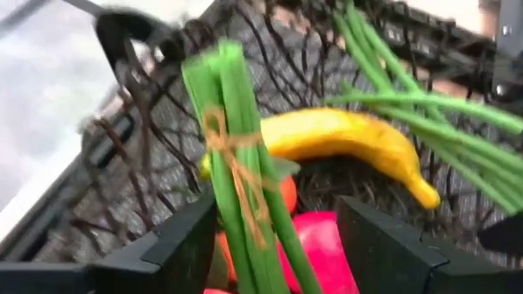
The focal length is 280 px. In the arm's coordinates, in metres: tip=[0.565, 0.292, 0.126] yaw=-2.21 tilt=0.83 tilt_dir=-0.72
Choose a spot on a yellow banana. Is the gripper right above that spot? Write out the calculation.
Yellow banana: at (318, 131)
Where the gripper would land: (257, 253)
Offset right in the picture ≈ 0.040 m
Offset up in the picture ≈ 0.080 m
Picture right, in the arm's axes = (cos(yaw), sin(yaw)) = (cos(-2.21), sin(-2.21)) = (-0.597, -0.803)
Picture up, in the arm's axes = (-sin(yaw), cos(yaw)) = (0.803, -0.597)
Move = offset right × picture right + offset up × picture up = 0.040 × (-0.597, -0.803) + 0.080 × (0.803, -0.597) = (0.040, -0.080) m
Target = tip + move = (0.565, 0.292) + (0.040, -0.080) = (0.605, 0.212) m
Distance to move = √(0.040² + (-0.080)²) = 0.089 m
Lined up (within 0.02 m)? 0.089 ≥ 0.02, so no
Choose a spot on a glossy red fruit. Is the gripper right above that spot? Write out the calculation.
Glossy red fruit: at (314, 223)
Where the gripper would land: (257, 253)
Offset right in the picture ≈ 0.029 m
Offset up in the picture ≈ 0.011 m
Picture right, in the arm's axes = (cos(yaw), sin(yaw)) = (cos(-2.21), sin(-2.21)) = (-0.597, -0.803)
Picture up, in the arm's axes = (-sin(yaw), cos(yaw)) = (0.803, -0.597)
Move = offset right × picture right + offset up × picture up = 0.029 × (-0.597, -0.803) + 0.011 × (0.803, -0.597) = (-0.008, -0.030) m
Target = tip + move = (0.565, 0.292) + (-0.008, -0.030) = (0.557, 0.262) m
Distance to move = √((-0.008)² + (-0.030)²) = 0.031 m
Lined up (within 0.02 m)? 0.031 ≥ 0.02, so no
